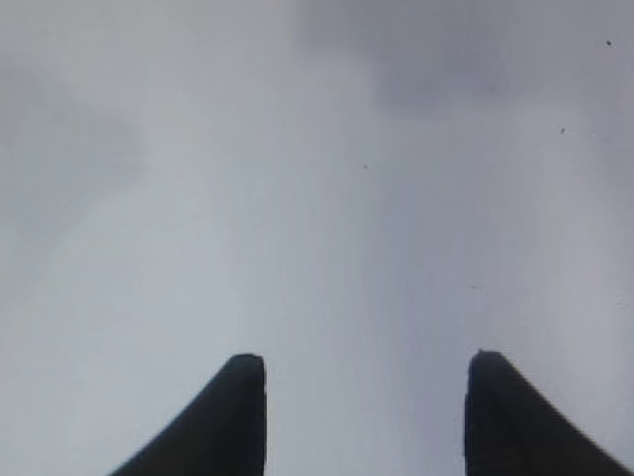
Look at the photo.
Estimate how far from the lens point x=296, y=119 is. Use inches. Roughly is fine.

The camera sees point x=296, y=119 at a depth of 11 in.

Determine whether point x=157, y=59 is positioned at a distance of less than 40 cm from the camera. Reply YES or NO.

YES

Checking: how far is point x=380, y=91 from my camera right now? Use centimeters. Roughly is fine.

Point x=380, y=91 sits 27 cm from the camera.

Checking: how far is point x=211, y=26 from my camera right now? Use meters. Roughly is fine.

In this image, the depth of point x=211, y=26 is roughly 0.27 m.

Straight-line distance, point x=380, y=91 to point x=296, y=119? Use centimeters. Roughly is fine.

The vector from point x=380, y=91 to point x=296, y=119 has a length of 4 cm.

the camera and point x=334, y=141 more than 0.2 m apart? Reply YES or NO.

YES

